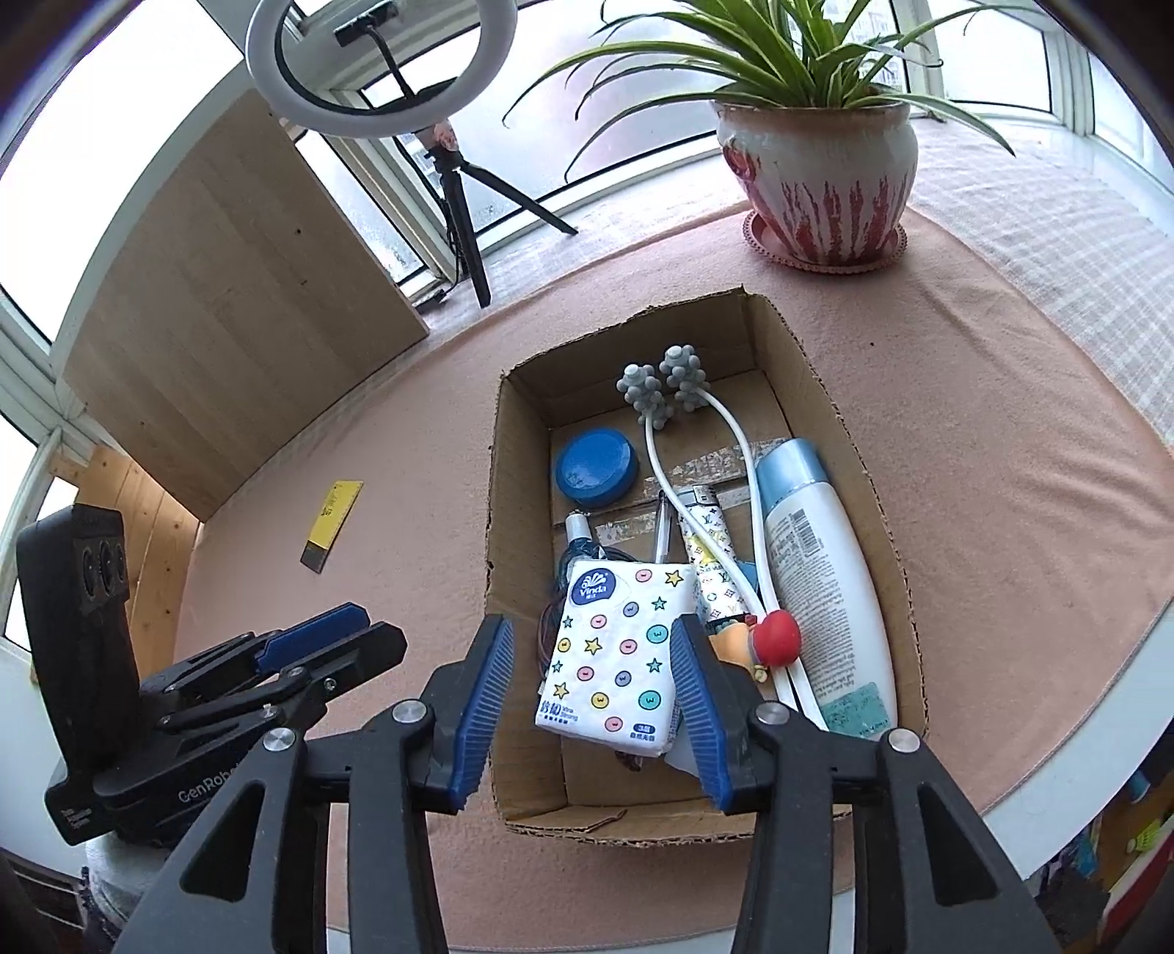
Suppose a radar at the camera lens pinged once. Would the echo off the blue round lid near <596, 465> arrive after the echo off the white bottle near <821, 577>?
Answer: yes
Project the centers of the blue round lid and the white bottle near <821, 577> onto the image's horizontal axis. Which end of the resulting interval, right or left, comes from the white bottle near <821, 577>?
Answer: right
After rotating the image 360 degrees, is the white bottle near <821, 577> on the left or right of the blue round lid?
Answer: right
